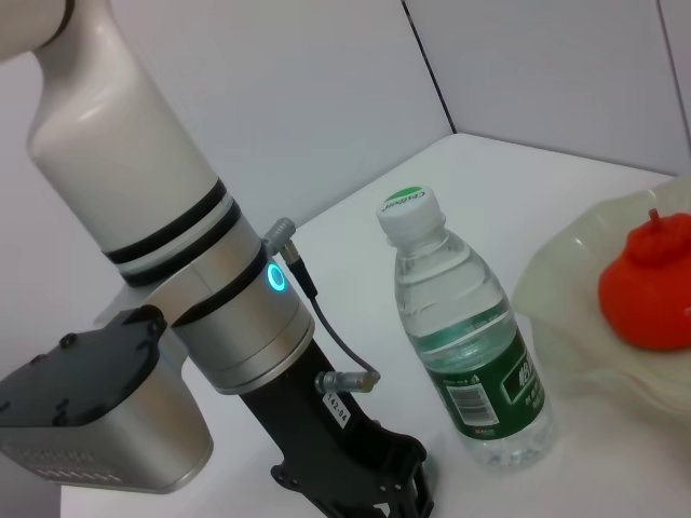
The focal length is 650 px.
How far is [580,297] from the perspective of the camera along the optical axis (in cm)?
45.4

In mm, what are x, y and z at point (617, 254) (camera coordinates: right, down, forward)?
(188, -5, 469)

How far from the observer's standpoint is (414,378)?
19.84 inches

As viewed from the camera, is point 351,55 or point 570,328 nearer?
point 570,328

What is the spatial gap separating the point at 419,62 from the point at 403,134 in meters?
0.095

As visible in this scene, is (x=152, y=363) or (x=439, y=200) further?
(x=439, y=200)

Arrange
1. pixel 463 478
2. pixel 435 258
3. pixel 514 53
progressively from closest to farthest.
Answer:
pixel 435 258, pixel 463 478, pixel 514 53

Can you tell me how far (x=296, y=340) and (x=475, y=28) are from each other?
0.533 m

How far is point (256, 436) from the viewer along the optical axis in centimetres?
53.0

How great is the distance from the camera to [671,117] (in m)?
0.544

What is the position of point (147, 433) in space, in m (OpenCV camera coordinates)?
(-0.071, 0.060, 0.229)

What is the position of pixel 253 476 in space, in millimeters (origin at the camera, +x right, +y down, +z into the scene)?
(-74, 161, 491)

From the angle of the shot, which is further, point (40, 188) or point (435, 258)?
point (40, 188)

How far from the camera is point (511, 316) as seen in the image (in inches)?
14.33

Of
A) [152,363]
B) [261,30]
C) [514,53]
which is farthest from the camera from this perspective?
[261,30]

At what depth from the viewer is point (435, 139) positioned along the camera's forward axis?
91.1cm

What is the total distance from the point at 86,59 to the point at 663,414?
350 millimetres

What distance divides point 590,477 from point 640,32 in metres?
0.351

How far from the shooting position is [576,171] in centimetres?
66.3

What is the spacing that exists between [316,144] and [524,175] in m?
0.282

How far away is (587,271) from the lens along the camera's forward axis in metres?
0.465

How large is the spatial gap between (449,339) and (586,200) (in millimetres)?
323

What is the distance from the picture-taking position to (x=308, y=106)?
2.738ft
